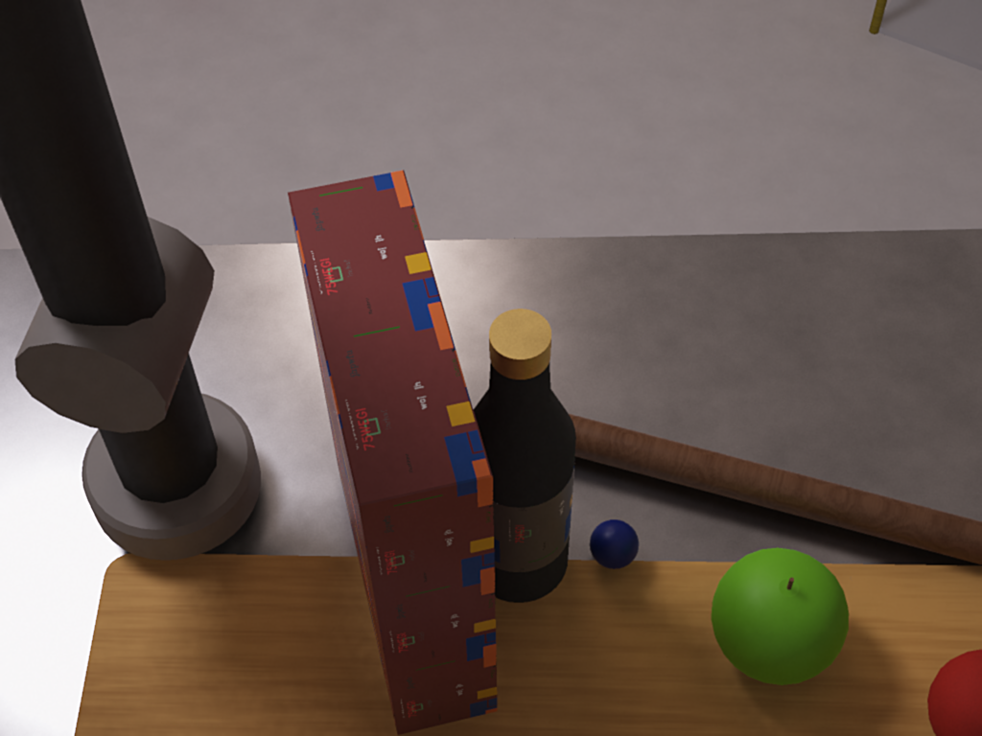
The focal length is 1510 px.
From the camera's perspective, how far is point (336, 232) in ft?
2.355

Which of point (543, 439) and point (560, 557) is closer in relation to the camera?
point (543, 439)

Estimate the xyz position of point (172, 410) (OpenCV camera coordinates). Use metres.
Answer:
(-0.175, 0.023, 0.831)

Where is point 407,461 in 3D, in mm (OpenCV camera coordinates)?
(-36, 40, 645)

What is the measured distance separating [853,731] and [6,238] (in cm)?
145.3

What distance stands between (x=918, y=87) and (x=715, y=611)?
1453 millimetres

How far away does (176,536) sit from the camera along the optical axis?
0.889 meters

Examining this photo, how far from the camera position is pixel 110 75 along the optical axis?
214.4cm

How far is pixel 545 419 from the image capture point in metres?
0.763

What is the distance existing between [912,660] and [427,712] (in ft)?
0.925

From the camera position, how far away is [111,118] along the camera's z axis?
0.674m

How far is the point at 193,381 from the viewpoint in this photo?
846mm

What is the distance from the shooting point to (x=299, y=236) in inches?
28.22

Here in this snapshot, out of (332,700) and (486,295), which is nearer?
(332,700)

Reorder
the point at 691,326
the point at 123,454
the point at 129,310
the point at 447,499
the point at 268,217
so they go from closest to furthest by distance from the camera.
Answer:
the point at 447,499, the point at 129,310, the point at 123,454, the point at 691,326, the point at 268,217

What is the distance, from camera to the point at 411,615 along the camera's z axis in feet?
2.397

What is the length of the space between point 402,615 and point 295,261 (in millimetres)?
385
